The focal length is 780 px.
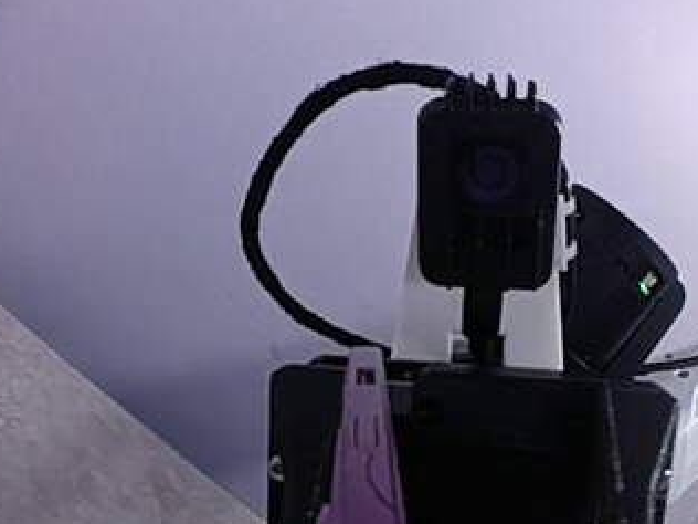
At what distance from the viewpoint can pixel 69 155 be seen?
689 mm

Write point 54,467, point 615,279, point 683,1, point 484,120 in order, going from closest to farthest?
1. point 484,120
2. point 615,279
3. point 54,467
4. point 683,1

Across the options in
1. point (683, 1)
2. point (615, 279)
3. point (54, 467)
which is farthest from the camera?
point (683, 1)

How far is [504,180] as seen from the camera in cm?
19.1

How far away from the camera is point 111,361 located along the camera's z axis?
0.701 metres

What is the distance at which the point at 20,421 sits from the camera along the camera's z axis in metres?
0.497

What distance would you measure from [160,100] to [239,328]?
21.7cm

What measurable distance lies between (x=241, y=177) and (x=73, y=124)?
0.550 feet

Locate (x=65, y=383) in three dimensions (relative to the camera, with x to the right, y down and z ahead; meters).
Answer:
(-0.225, 0.093, 0.586)

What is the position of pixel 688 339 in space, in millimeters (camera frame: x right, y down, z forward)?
(310, 66, 667)

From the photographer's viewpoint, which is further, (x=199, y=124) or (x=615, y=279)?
(x=199, y=124)

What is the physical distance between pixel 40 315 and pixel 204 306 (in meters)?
0.164

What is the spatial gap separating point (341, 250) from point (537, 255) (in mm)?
484

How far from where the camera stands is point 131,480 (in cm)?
53.4

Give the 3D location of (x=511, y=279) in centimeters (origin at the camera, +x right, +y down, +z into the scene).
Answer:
(4.2, 0.4, 19.9)

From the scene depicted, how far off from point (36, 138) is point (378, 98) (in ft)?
1.048

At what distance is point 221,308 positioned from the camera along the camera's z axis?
0.690m

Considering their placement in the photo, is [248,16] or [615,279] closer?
[615,279]

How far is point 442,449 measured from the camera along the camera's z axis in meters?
0.209

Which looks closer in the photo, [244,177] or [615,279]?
[615,279]

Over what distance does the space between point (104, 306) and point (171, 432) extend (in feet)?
0.434

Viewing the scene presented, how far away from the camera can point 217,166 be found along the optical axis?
26.77 inches

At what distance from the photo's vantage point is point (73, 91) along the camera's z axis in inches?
26.92
